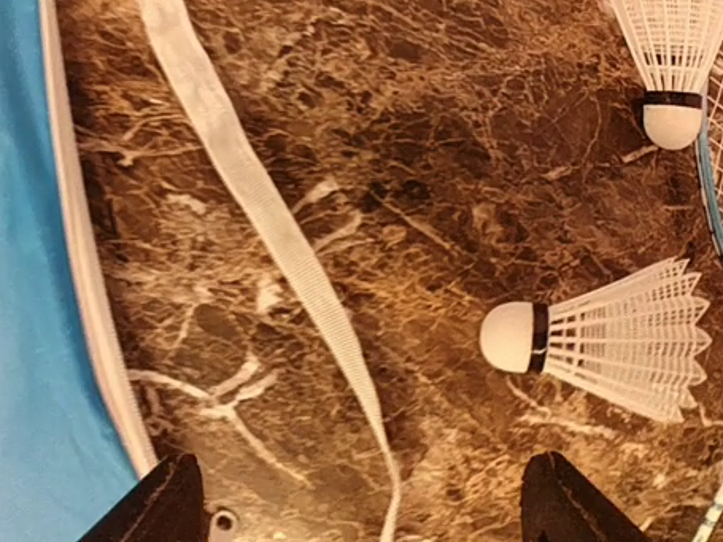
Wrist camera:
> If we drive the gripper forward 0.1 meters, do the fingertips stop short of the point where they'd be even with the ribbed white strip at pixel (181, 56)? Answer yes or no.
yes
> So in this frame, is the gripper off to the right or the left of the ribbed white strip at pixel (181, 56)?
right
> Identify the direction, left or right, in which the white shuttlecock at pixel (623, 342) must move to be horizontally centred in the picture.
left
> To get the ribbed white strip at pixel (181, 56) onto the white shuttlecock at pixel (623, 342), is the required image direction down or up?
down
